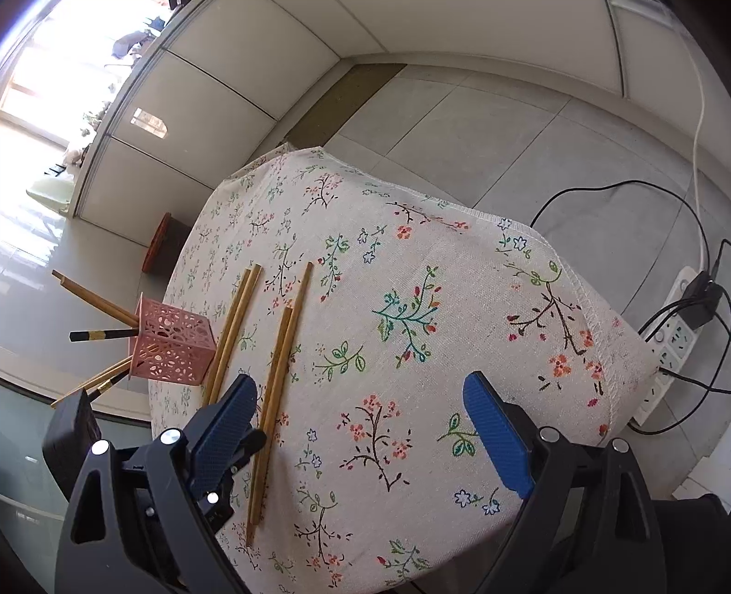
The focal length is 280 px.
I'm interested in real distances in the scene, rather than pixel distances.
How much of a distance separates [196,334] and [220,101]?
3.415 feet

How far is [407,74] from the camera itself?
0.711 meters

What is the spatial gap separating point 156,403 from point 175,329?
12.92 inches

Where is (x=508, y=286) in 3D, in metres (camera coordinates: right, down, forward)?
(0.071, -0.006, 0.130)

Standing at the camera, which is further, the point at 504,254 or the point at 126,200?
the point at 126,200

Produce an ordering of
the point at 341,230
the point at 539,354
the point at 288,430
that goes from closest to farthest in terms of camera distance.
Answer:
the point at 539,354 < the point at 288,430 < the point at 341,230

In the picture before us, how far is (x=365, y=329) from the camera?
0.579 feet

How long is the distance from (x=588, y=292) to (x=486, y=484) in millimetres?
104

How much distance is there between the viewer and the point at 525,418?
80 millimetres

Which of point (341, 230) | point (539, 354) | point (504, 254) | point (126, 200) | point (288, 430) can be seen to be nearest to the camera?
point (539, 354)

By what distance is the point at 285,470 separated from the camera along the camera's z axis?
181 millimetres

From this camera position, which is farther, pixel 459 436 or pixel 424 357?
pixel 424 357

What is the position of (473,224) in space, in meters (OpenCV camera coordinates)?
(0.075, -0.050, 0.182)

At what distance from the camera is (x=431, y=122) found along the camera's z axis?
22.77 inches

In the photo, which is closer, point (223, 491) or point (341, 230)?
point (223, 491)

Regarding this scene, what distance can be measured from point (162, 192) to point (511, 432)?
1.351 metres

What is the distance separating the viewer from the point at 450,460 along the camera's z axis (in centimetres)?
11.9

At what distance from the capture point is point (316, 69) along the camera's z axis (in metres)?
0.907

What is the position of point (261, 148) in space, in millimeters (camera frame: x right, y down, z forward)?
(-452, -654, 1067)

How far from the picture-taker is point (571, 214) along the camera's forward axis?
1.106ft

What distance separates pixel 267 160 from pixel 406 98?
452mm

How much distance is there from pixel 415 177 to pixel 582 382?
543mm

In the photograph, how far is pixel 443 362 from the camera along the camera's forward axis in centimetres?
13.9
